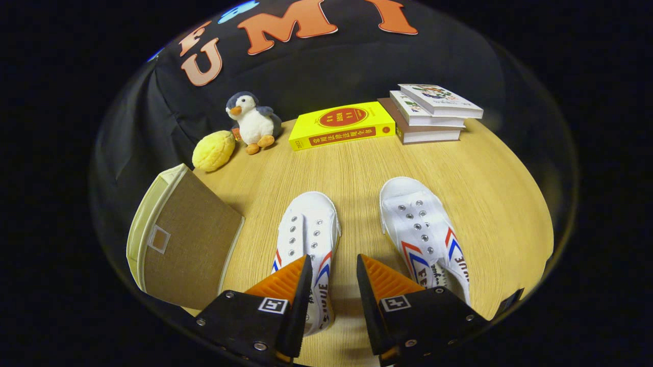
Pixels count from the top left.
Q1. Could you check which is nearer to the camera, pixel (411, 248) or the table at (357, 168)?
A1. pixel (411, 248)

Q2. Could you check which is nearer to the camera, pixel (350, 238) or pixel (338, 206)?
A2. pixel (350, 238)

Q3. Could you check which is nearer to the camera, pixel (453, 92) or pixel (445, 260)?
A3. pixel (445, 260)

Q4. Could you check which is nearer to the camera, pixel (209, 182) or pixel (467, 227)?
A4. pixel (467, 227)

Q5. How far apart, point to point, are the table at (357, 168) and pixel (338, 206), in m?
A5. 0.102 m

